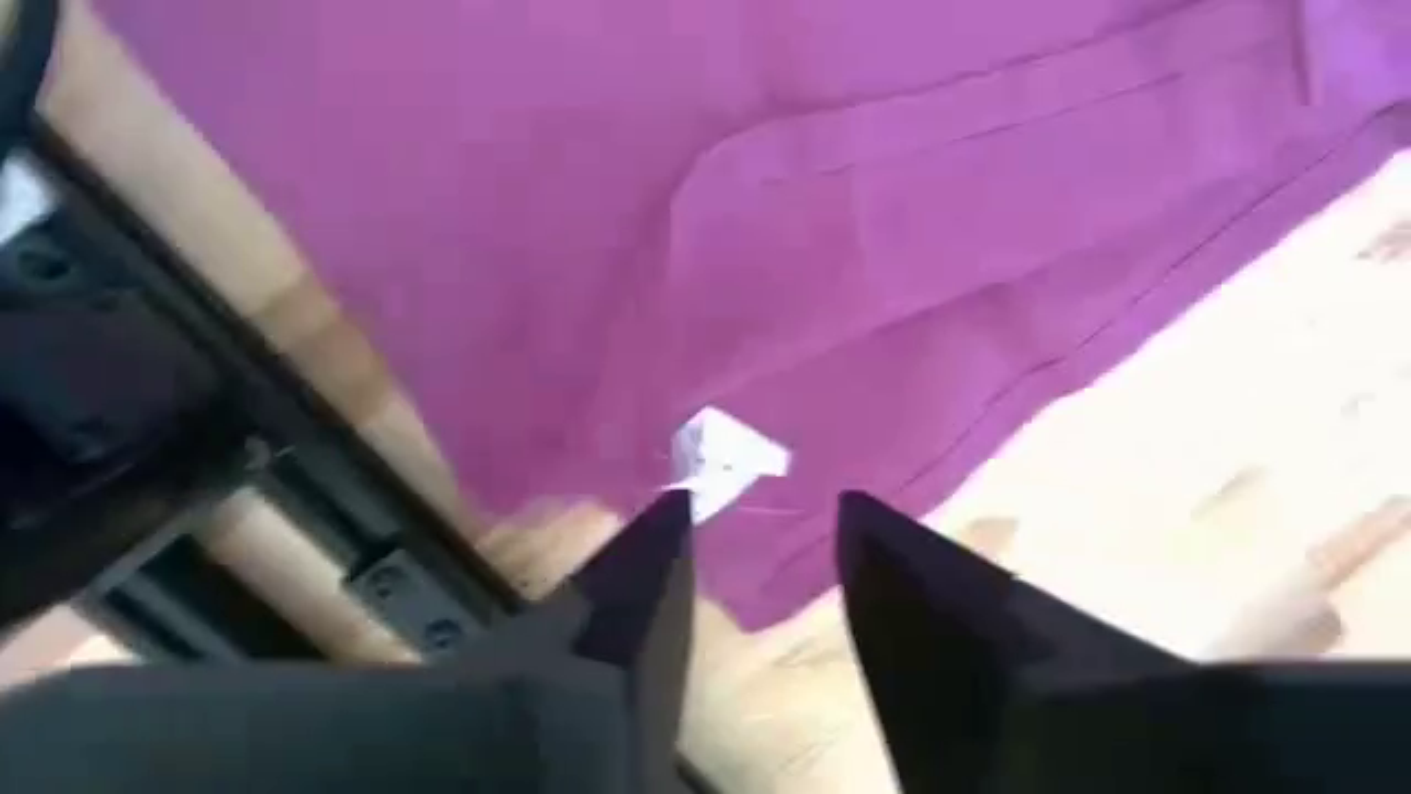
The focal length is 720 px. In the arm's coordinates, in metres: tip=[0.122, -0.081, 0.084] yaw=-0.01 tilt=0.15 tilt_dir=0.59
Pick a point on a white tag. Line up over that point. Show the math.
White tag: pixel (724, 451)
Spot straight below the gripper: (708, 388)
Offset right in the picture ~ 0.004 m
Offset up in the picture ~ -0.018 m
Picture right, in the arm's axes = (cos(yaw), sin(yaw)) = (cos(-0.01), sin(-0.01)) = (1.000, -0.010)
Picture up, in the arm's axes = (-sin(yaw), cos(yaw)) = (0.010, 1.000)
Move = offset right * picture right + offset up * picture up = 0.004 * (1.000, -0.010) + (-0.018) * (0.010, 1.000) = (0.004, -0.018) m
Goal = tip + move = (0.122, -0.081) + (0.004, -0.018) = (0.126, -0.099) m
Distance to move = sqrt(0.004**2 + (-0.018)**2) = 0.018 m
Lined up before moving (within 0.02 m)? 0.018 < 0.02, so yes
